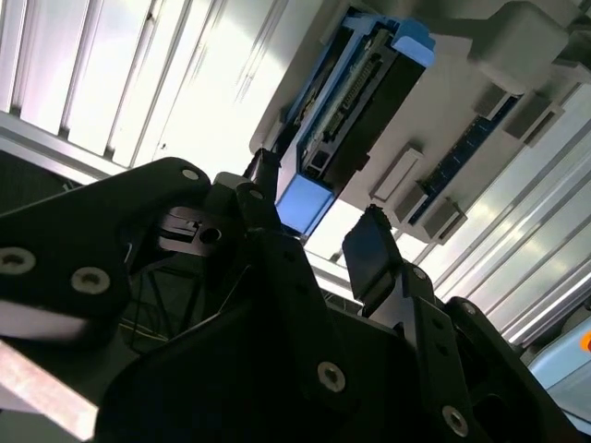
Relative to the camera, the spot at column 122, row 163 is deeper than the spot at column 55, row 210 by 10 inches.
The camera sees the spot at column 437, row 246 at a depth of 15 inches.
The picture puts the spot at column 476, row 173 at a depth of 13 inches.
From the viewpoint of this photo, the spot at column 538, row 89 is 12 inches away.
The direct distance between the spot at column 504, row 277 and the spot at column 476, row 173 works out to 6 inches.
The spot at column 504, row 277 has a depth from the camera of 16 inches.
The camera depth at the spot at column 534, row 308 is 17 inches.
